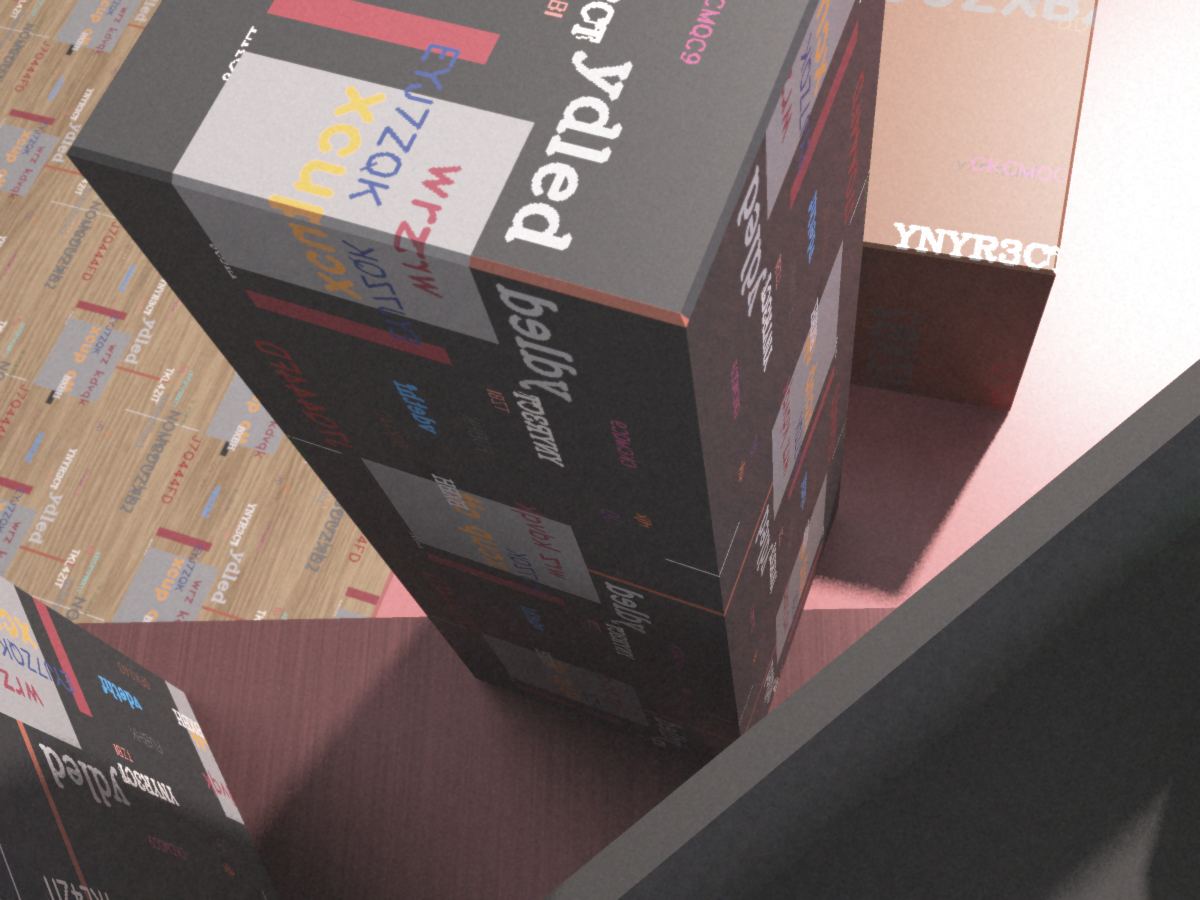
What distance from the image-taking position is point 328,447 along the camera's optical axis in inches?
7.93

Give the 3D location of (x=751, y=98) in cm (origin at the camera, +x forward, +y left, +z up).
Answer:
(13.3, -1.5, 3.4)

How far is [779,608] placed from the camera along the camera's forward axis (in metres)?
0.274

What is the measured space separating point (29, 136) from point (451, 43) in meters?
1.664

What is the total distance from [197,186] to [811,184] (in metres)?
0.071

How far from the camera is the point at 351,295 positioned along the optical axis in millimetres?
147

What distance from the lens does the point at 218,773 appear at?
325 mm

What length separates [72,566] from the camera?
138.8 centimetres

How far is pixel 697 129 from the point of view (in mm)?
132

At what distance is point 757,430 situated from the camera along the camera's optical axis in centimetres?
18.1

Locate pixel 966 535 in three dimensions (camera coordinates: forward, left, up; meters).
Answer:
(0.331, -0.088, -0.021)

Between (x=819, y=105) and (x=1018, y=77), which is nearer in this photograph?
(x=819, y=105)

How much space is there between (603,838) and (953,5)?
0.206 m

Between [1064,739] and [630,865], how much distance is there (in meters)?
0.150

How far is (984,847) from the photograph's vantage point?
11.72 inches

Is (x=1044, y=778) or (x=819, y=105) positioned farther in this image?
(x=1044, y=778)

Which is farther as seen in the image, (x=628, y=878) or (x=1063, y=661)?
(x=1063, y=661)
